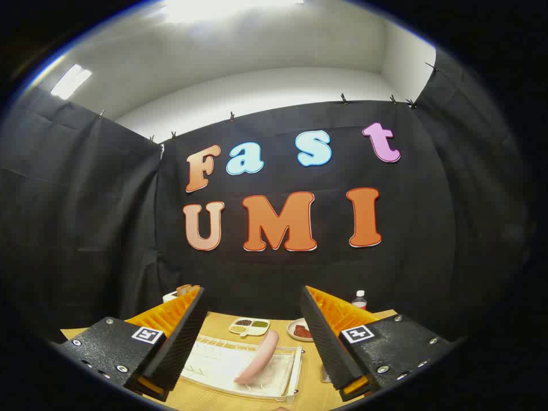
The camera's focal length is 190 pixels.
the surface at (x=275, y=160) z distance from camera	0.94 meters.
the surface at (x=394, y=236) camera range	0.70 meters.
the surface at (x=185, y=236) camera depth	1.00 meters.
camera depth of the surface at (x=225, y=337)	0.51 meters.
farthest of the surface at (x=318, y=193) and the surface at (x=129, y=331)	The surface at (x=318, y=193).
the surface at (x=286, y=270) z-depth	0.79 meters.
